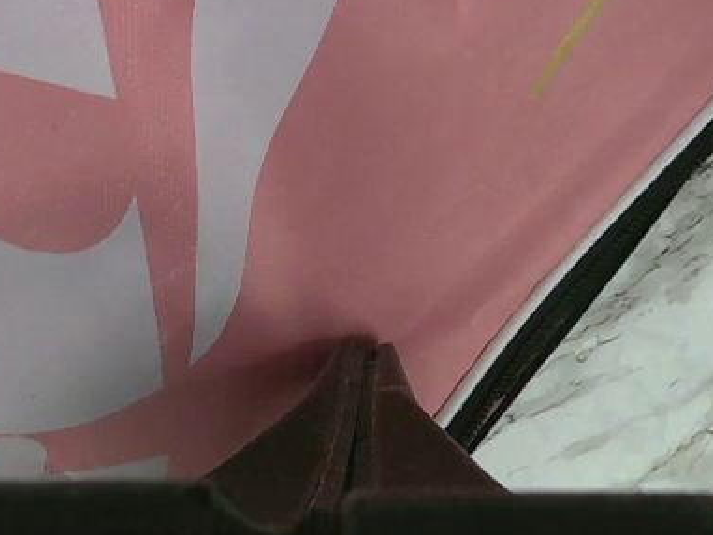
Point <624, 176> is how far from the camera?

Somewhere near 14.8 cm.

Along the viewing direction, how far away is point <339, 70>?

Approximately 11.9 cm.

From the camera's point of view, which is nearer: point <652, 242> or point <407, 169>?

Closer: point <407, 169>

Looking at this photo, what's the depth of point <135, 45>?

Around 11.0 cm.

